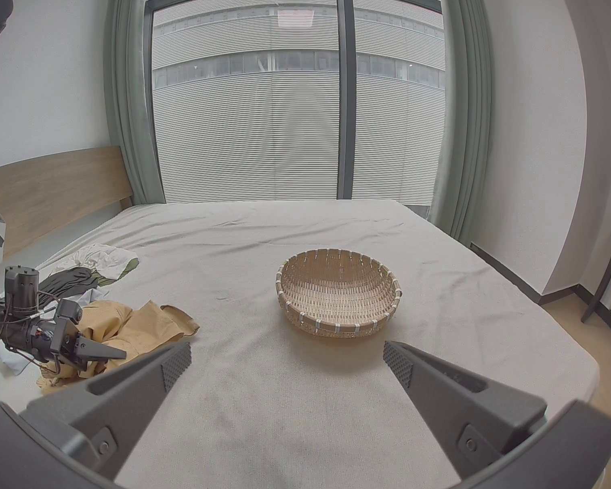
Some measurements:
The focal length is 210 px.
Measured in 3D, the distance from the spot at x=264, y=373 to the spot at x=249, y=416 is 7.8 cm.
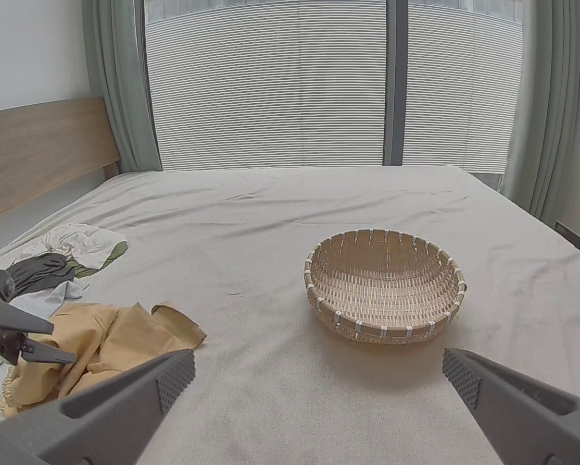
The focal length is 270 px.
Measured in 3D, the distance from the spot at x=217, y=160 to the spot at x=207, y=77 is 46.9 cm.
